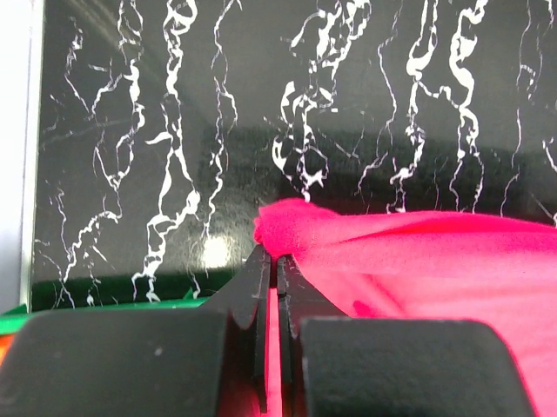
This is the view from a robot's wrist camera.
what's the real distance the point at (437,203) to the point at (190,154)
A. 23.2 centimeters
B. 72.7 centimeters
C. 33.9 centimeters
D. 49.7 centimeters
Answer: A
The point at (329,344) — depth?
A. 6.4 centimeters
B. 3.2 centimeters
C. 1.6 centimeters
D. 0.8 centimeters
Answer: B
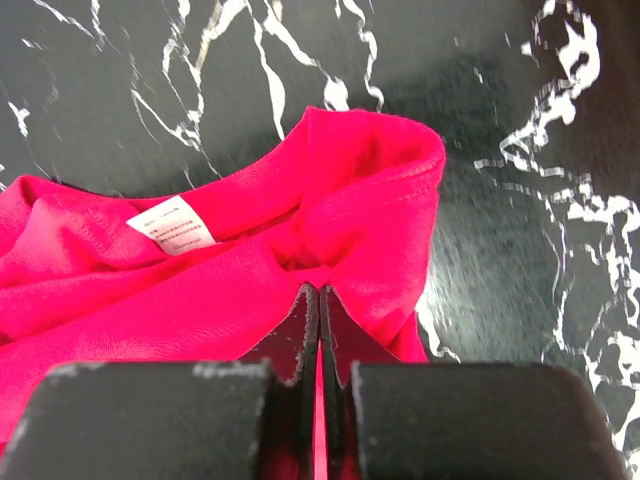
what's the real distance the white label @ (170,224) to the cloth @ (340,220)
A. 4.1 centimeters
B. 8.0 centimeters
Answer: B
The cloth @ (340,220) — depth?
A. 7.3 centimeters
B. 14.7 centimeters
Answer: B
